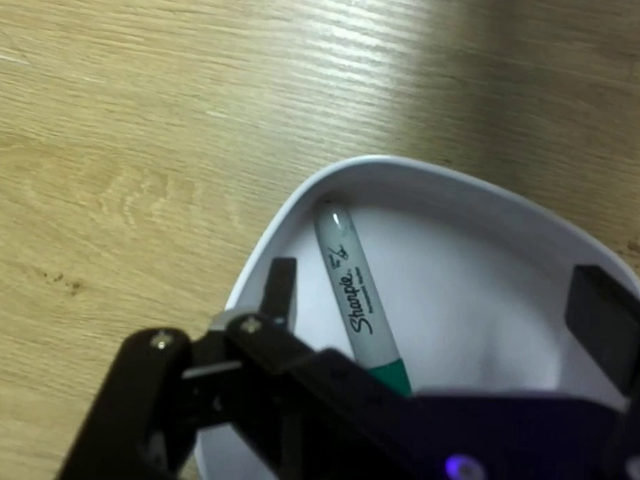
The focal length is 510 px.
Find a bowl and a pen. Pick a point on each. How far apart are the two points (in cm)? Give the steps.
Bowl: pixel (476, 273), depth ≈ 27.7 cm
Pen: pixel (359, 293), depth ≈ 26.5 cm
Gap in the image plane ≈ 6.5 cm
Depth gap = 27.7 − 26.5 = 1.2 cm
Distance = √(gap in the image plane² + depth gap²) = √(6.5² + 1.2²) = 6.6 cm
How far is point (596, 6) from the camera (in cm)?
28.1
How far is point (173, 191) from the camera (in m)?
0.281
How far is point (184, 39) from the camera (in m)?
0.279
